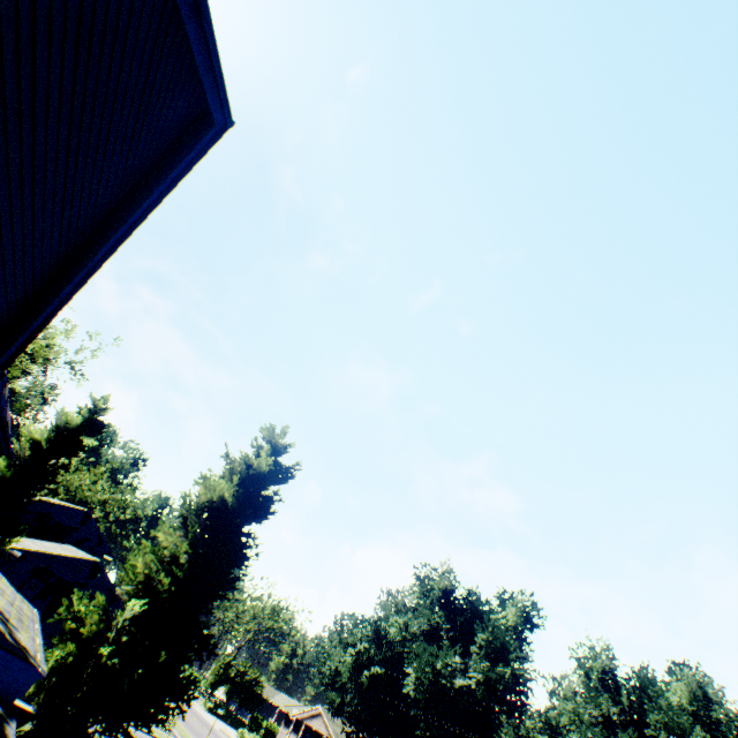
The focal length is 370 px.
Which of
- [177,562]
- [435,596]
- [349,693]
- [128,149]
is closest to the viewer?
[128,149]

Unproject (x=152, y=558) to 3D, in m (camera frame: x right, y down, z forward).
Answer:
(-10.42, 9.14, 17.78)

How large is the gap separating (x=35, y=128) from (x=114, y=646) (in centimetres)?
1772

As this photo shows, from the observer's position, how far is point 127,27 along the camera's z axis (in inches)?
171

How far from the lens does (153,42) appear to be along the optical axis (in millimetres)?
4789

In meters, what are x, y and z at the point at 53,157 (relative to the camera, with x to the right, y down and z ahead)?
(-4.29, -2.88, 5.02)

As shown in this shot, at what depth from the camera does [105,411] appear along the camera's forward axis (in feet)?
106

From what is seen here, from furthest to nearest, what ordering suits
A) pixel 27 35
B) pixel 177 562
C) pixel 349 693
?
1. pixel 349 693
2. pixel 177 562
3. pixel 27 35

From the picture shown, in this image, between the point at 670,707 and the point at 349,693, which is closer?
the point at 349,693

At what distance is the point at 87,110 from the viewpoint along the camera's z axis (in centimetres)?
482

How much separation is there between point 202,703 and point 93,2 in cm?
7707

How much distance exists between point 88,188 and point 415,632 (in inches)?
1881

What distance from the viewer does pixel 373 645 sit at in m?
36.8

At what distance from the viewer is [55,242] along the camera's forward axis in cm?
654

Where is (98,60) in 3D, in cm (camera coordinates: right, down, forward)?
(-322, -367, 439)

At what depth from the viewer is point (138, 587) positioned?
17.0m

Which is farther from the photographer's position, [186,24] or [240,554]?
[240,554]

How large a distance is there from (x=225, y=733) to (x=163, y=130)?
6003 cm

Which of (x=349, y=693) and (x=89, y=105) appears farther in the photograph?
(x=349, y=693)

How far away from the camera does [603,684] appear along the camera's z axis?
45.8m

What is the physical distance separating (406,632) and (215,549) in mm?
31392

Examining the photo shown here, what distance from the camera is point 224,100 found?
240 inches

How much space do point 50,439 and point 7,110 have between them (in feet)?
110
